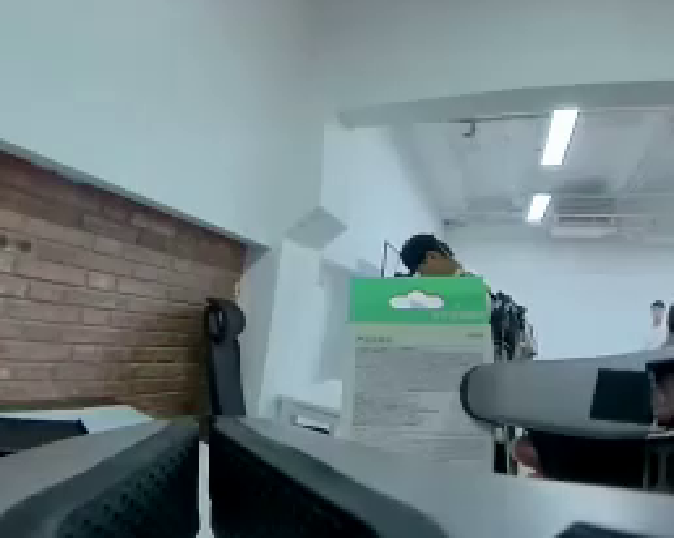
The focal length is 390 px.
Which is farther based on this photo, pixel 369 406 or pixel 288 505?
pixel 369 406

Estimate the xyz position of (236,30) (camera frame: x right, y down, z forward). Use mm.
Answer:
(-353, -966, 1384)

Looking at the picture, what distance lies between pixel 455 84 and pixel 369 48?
18.61 inches

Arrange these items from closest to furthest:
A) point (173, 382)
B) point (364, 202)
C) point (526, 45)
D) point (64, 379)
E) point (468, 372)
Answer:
point (468, 372) → point (64, 379) → point (173, 382) → point (526, 45) → point (364, 202)

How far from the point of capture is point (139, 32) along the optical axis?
36.81 inches

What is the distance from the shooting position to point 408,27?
1.755 meters

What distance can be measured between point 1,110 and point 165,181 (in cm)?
54.8

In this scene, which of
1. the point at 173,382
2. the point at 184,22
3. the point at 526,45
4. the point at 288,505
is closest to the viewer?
the point at 288,505

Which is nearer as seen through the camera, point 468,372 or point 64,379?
point 468,372

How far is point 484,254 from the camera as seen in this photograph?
6.636 meters

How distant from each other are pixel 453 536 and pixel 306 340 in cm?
195.2

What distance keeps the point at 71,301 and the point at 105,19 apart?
0.830 meters

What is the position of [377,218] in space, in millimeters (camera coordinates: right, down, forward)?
(326, -397, 3200)

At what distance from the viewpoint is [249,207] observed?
1541 mm

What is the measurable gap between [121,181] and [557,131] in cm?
349.6

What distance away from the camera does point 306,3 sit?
6.484ft

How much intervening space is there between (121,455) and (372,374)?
0.441 ft

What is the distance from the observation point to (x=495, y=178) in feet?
16.854

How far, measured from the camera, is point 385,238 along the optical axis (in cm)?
341.0

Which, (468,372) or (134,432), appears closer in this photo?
(134,432)

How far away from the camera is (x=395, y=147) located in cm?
375.1

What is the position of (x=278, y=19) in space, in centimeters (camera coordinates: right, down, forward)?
(-21.8, -120.0, 168.5)

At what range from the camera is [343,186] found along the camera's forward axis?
1.914m
